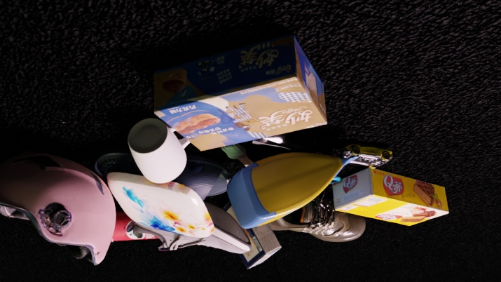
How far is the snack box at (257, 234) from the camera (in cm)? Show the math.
Edges: (229, 205), (258, 265)
Actual span across the line of sight ≈ 14.4 cm
Apparent span = √((258 - 229)² + (265 - 205)²) = 67 px
Focal length ≈ 640 px
Depth = focal length × actual span / apparent span = 640 × 14.4 / 67 = 137.6 cm
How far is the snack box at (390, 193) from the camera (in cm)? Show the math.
Edges: (332, 186), (449, 212)
Actual span across the line of sight ≈ 24.9 cm
Apparent span = √((449 - 332)² + (212 - 186)²) = 120 px
Depth = focal length × actual span / apparent span = 640 × 24.9 / 120 = 132.8 cm
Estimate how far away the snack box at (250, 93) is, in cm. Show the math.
Edges: (154, 114), (318, 78)
Actual span across the line of sight ≈ 23.7 cm
Apparent span = √((318 - 154)² + (114 - 78)²) = 168 px
Depth = focal length × actual span / apparent span = 640 × 23.7 / 168 = 90.3 cm
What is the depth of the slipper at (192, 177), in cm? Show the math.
Edges: (100, 156), (228, 183)
Actual span across the line of sight ≈ 23.8 cm
Apparent span = √((228 - 100)² + (183 - 156)²) = 131 px
Depth = focal length × actual span / apparent span = 640 × 23.8 / 131 = 116.3 cm
